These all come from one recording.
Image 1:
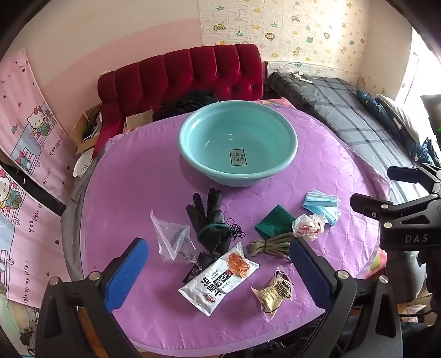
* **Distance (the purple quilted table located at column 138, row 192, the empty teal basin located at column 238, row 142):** 30.1 cm
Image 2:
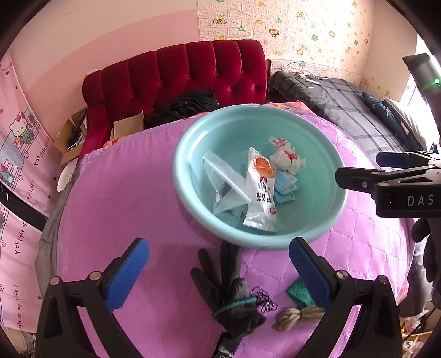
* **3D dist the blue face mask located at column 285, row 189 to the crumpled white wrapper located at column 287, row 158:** 5.7 cm
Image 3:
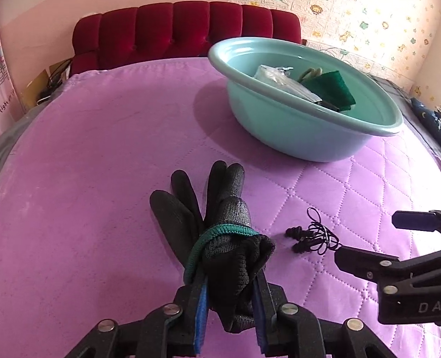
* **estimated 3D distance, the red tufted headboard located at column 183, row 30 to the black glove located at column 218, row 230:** 111.9 cm
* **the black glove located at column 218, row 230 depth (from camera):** 11.3 cm
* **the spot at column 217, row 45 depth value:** 24.6 cm
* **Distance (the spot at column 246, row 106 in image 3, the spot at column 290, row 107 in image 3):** 7.3 cm
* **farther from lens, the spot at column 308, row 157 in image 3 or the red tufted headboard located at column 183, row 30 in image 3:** the red tufted headboard located at column 183, row 30 in image 3
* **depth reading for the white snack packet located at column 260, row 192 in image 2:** 24.5 cm
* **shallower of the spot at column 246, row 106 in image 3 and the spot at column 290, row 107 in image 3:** the spot at column 290, row 107 in image 3
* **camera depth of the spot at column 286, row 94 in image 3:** 16.4 cm
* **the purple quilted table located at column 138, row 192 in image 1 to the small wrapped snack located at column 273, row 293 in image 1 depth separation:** 15.2 cm
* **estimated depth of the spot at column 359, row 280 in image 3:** 16.2 cm
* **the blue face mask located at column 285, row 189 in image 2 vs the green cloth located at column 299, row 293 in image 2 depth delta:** 8.6 cm
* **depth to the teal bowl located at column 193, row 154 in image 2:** 26.6 cm
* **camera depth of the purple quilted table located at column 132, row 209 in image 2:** 29.1 cm
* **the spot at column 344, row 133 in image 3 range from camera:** 18.1 cm
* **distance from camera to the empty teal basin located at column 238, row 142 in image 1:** 46.0 cm
